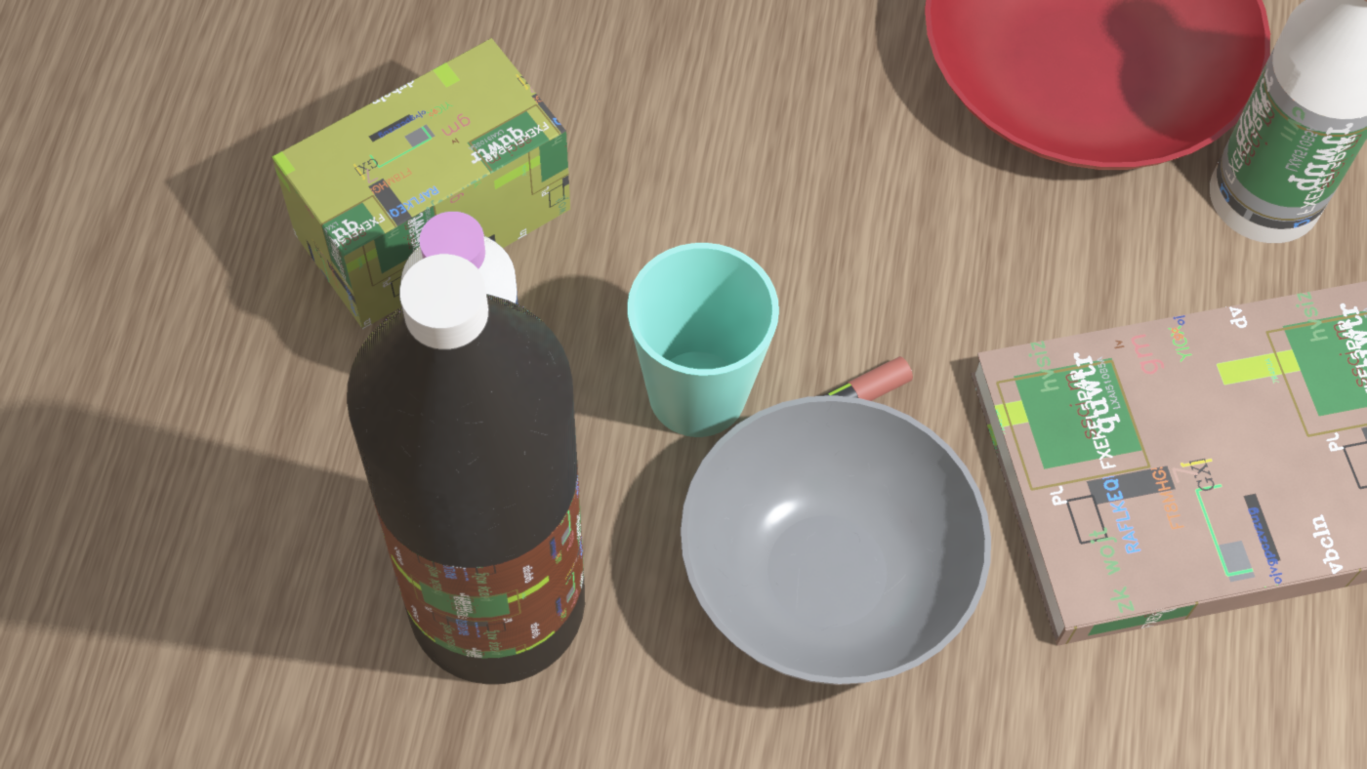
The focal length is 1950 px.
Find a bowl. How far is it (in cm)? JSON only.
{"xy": [1102, 72], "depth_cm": 111.6}
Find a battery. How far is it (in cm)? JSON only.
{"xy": [876, 381], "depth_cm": 101.2}
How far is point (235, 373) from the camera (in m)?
1.021
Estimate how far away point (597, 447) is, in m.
1.007
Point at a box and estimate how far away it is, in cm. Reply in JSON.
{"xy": [424, 172], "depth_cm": 98.8}
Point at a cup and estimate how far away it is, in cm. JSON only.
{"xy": [701, 331], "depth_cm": 101.3}
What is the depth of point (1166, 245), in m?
1.070
